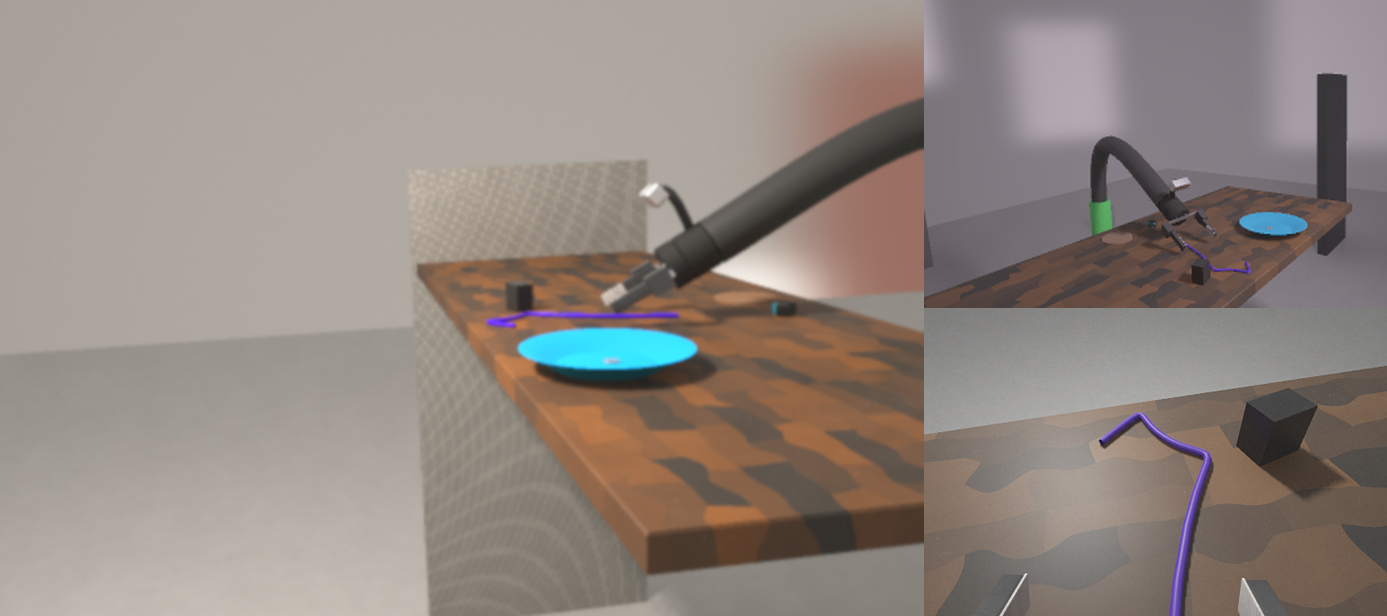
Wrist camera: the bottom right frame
Does the TCP fall short of the block after 110 millimeters along its heading? Reply YES or NO.

NO

left or right for the block

right

